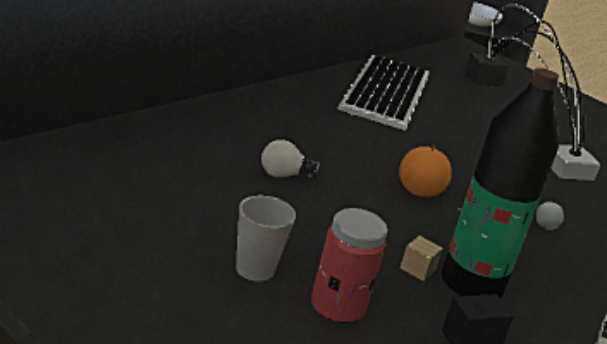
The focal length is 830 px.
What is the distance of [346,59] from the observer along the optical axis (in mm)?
1718

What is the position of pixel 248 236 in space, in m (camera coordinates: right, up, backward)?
(-0.063, -0.075, -0.992)

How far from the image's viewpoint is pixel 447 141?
1.484m

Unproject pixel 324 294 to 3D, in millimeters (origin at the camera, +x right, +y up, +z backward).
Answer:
(26, -142, -975)

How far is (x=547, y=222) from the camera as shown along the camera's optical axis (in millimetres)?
1256

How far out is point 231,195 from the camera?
46.64 inches

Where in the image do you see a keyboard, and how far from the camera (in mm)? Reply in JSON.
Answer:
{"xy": [386, 92], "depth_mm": 1583}

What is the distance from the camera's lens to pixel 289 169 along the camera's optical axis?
1225 millimetres

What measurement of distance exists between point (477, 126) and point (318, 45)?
34.8 cm

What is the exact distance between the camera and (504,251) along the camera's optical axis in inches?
40.99

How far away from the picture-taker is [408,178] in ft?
4.127

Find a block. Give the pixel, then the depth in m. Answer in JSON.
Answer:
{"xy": [422, 258], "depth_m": 1.084}

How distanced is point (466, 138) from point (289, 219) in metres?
0.599

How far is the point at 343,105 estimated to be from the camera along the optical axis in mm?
1499

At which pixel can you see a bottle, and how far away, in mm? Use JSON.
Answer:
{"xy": [504, 191], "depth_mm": 1000}
